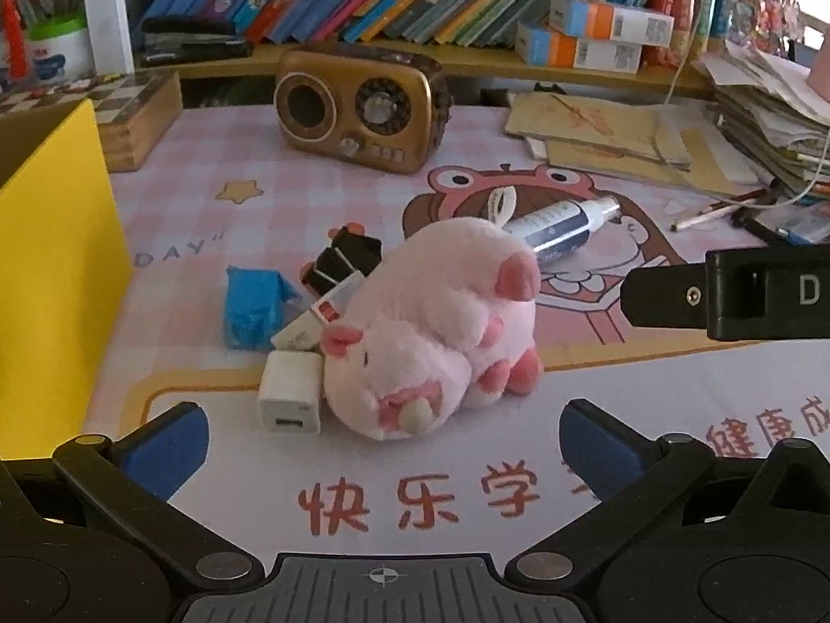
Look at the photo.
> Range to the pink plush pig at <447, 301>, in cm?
21.4cm
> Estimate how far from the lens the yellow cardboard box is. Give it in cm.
16.2cm
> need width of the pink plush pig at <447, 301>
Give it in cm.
9.2cm
